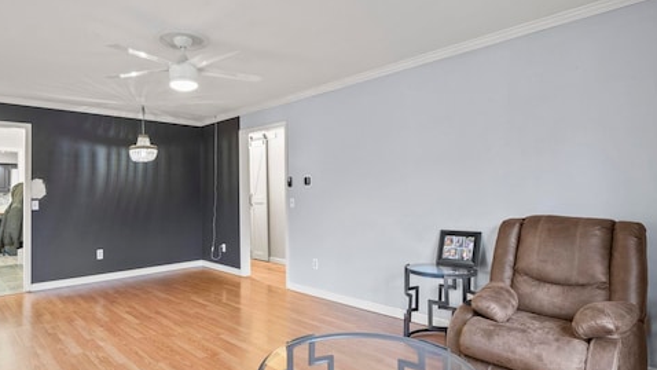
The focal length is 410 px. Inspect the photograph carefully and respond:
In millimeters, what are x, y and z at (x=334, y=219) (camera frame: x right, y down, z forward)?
(56, 387, 4606)

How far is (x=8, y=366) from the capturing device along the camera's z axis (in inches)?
105

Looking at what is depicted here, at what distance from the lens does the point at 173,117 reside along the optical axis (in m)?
6.20

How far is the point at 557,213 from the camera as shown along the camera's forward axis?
310 centimetres

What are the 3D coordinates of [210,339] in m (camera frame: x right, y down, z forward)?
(-0.98, 1.29, 3.33)

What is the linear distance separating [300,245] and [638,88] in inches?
135

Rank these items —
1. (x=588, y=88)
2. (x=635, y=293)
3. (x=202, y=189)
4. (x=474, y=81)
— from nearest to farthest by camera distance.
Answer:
1. (x=635, y=293)
2. (x=588, y=88)
3. (x=474, y=81)
4. (x=202, y=189)

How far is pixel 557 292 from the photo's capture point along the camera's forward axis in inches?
106

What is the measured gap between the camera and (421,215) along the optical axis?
12.7ft

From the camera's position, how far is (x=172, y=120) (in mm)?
6246

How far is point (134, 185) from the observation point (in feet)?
19.0

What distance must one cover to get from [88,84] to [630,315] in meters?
4.90

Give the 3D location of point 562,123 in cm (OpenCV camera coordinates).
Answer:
(164, -43, 310)

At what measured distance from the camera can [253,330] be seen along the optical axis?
3574mm

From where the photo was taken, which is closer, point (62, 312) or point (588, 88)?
point (588, 88)

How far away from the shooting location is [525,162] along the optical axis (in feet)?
10.7

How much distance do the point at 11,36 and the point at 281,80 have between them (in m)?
2.37

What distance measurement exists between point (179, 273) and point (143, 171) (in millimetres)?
1620

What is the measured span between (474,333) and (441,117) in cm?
197

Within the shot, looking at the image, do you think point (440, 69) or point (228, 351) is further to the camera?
point (440, 69)

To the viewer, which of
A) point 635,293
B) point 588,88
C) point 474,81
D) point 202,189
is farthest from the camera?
point 202,189

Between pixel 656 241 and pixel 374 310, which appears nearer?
pixel 656 241

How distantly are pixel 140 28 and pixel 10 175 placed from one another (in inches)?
333
